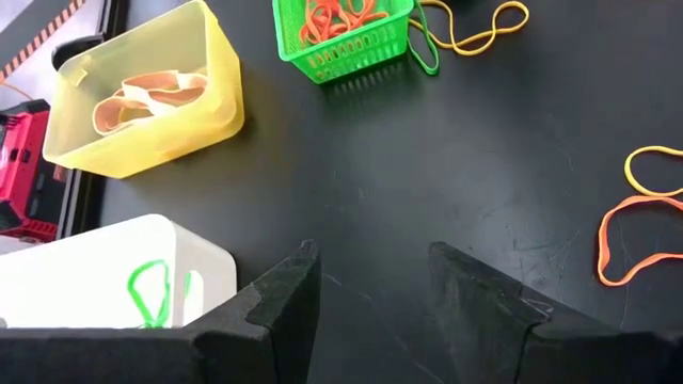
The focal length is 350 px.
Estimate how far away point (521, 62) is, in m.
0.278
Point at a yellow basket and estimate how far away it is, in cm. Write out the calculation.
Pixel: (181, 43)
Edge pixels: (44, 148), (236, 56)
Size in the image = sqrt((236 - 44)^2 + (148 - 56)^2) = 213 px
Real size: about 20.2 cm
Depth = focal length * real size / size in the image = 350 * 20.2 / 213 = 33.2 cm
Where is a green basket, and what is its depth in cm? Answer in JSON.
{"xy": [374, 43], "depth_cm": 29.0}
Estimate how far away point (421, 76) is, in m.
0.303
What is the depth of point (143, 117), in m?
0.366
